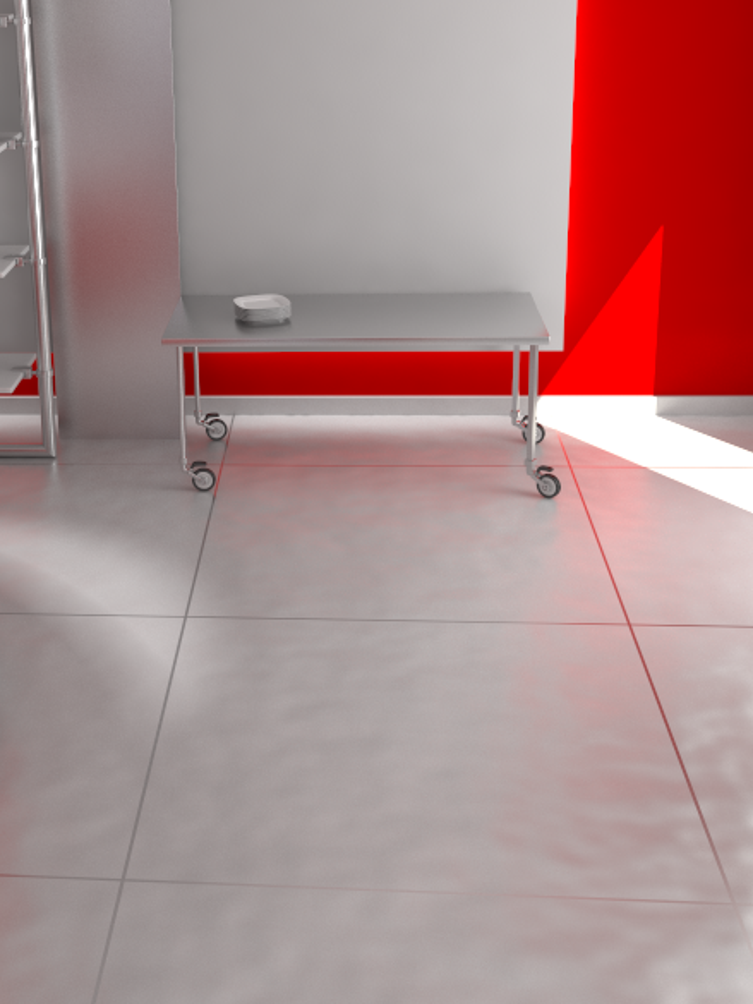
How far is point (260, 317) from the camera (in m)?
6.434
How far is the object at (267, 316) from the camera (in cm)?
644.1
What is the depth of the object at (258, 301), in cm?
642.9
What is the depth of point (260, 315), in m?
6.428
